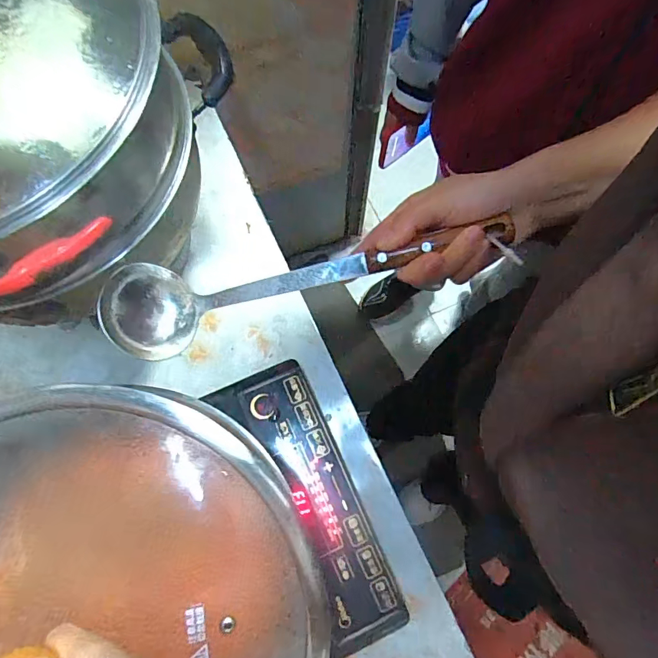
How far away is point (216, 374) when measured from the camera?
21.64 inches

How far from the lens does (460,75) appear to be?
0.57 metres

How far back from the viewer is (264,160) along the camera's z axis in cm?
91.8

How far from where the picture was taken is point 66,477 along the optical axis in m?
0.41

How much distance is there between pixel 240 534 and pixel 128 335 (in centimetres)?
24.3

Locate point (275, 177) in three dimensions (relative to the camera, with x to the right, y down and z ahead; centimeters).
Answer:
(-11.7, -32.7, 96.9)

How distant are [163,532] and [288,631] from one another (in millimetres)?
146

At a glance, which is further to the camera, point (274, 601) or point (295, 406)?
point (295, 406)

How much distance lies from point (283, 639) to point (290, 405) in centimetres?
20.8

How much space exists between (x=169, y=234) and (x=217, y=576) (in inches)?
12.84

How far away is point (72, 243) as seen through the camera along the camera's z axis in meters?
0.25

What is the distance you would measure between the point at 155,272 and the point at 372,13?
1.997ft

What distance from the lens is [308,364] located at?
55.6cm

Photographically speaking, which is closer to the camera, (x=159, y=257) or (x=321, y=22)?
(x=159, y=257)

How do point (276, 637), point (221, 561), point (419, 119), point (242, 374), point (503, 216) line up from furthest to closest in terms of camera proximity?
point (419, 119) → point (242, 374) → point (221, 561) → point (276, 637) → point (503, 216)

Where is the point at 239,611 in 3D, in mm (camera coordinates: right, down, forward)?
(-81, 253, 402)

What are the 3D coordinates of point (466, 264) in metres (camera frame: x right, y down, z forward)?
(0.092, -0.043, 0.300)

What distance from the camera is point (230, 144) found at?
0.62m

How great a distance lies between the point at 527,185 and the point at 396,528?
1.285 ft

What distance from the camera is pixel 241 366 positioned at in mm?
553

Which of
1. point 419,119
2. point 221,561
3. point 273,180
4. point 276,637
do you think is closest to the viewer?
point 276,637

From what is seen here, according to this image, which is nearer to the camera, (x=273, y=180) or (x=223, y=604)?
(x=223, y=604)

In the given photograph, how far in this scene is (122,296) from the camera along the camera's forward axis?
32.4 cm
